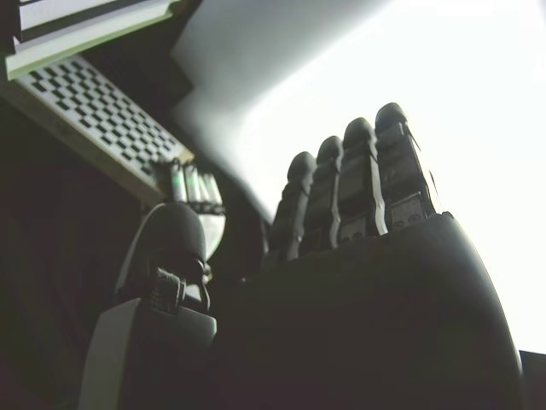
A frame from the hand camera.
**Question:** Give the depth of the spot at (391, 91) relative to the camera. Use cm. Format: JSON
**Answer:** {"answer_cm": 41.1}

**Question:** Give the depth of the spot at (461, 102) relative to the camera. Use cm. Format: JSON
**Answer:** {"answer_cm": 37.9}

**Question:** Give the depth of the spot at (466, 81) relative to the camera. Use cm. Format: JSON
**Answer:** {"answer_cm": 36.0}

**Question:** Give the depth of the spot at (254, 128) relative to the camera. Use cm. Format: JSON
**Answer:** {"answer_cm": 58.2}

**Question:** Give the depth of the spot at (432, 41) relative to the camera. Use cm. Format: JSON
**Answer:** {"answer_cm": 34.7}

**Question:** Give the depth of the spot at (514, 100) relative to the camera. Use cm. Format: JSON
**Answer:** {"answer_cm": 34.8}

